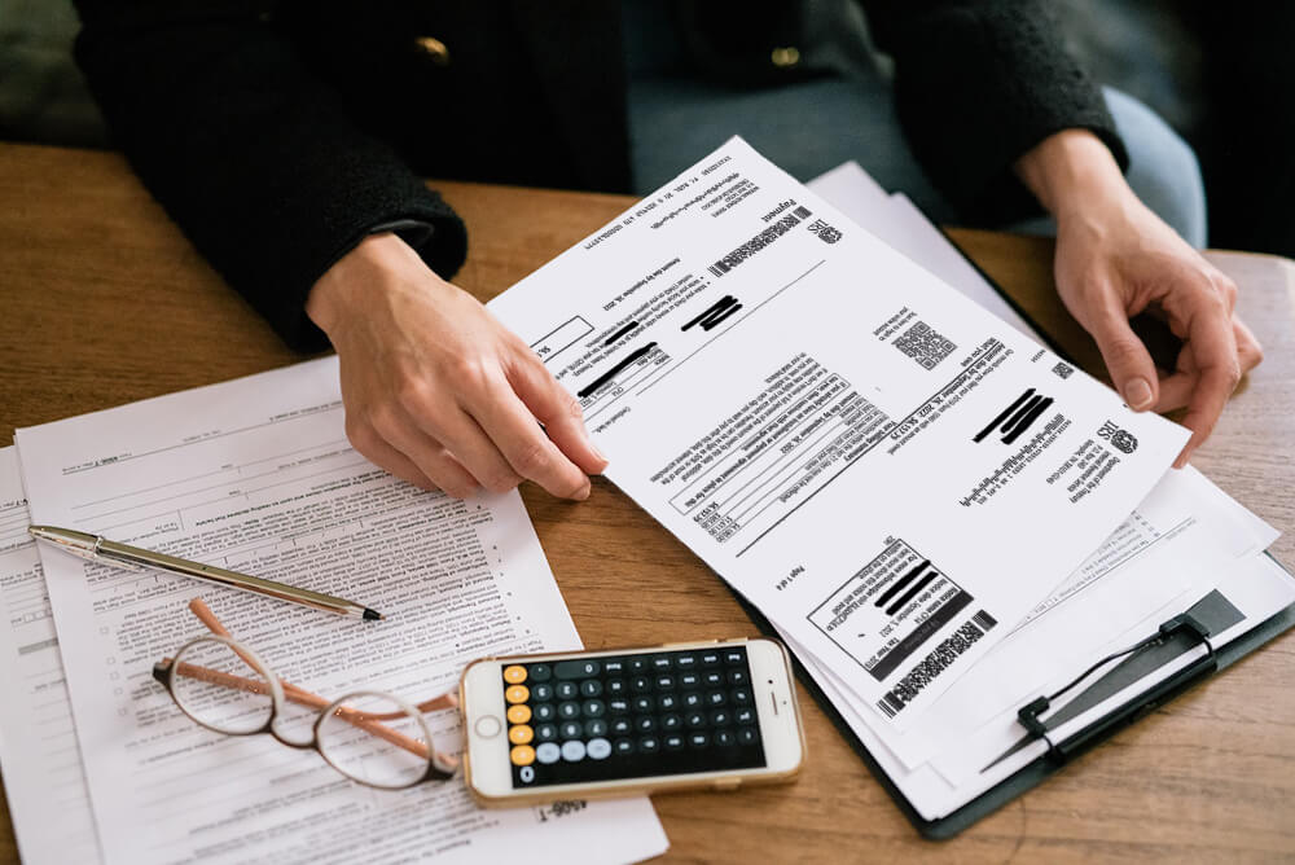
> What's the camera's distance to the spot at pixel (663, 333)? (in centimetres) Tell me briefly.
It's 56.2 cm away.
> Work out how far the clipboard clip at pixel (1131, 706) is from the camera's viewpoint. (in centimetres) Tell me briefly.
49.5 cm or so.
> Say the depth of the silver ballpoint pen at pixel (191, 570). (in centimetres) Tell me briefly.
It's roughly 51.3 cm from the lens.
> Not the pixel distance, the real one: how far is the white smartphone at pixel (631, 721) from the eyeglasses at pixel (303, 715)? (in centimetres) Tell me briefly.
Looks like 12.6 cm.
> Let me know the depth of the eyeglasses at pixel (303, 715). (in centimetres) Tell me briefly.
About 48.6 cm.
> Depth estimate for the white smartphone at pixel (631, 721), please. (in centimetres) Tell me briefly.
It's about 48.2 cm away.
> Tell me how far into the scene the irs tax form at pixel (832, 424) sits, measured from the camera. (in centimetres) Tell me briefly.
Roughly 54.3 cm.
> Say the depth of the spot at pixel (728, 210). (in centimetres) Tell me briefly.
Around 59.6 cm.
